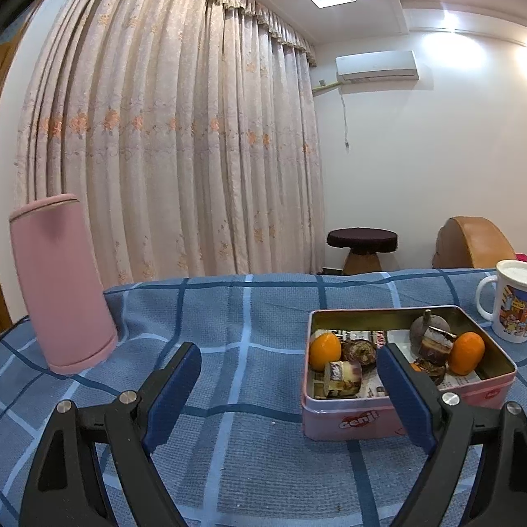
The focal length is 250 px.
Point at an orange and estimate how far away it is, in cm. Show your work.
Pixel: (326, 346)
Opposite edges: (308, 360), (339, 341)
Apparent size = sqrt((339 - 308)^2 + (360 - 341)^2) = 36 px
True size ≈ 3.7 cm
Depth = focal length * true size / apparent size = 250 * 3.7 / 36 = 25.7 cm
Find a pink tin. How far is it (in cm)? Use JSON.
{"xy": [361, 418], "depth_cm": 16.0}
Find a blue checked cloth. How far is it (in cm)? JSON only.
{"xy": [238, 461], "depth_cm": 14.7}
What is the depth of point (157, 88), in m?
0.879
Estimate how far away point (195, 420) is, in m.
0.194
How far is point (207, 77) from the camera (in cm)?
106.1
